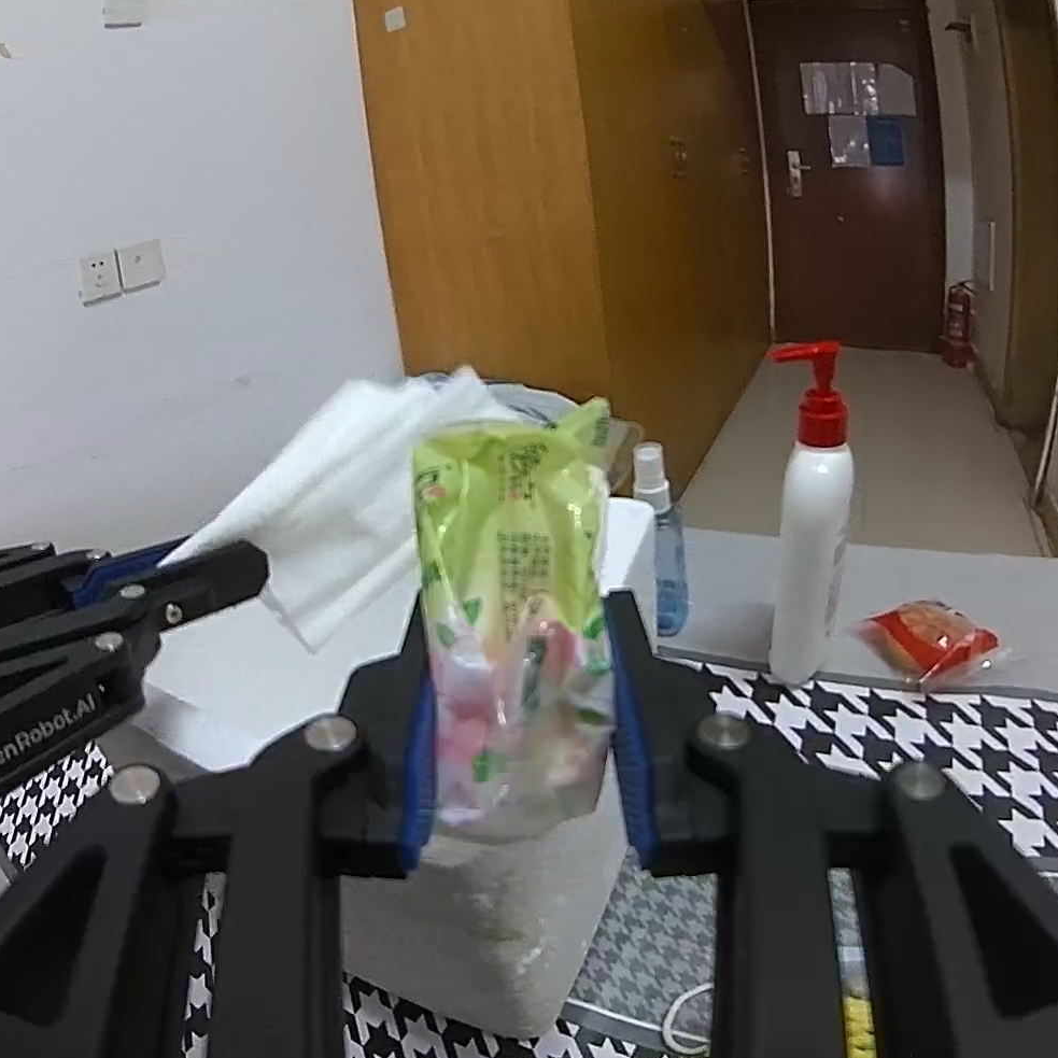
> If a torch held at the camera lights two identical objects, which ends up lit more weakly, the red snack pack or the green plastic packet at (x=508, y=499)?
the red snack pack
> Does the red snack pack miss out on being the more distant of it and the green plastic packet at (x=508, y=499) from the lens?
no
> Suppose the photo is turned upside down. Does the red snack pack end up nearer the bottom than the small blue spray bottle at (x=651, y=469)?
no
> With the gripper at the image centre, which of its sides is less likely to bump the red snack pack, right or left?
left
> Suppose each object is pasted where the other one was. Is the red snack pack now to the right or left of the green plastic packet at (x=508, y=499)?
left
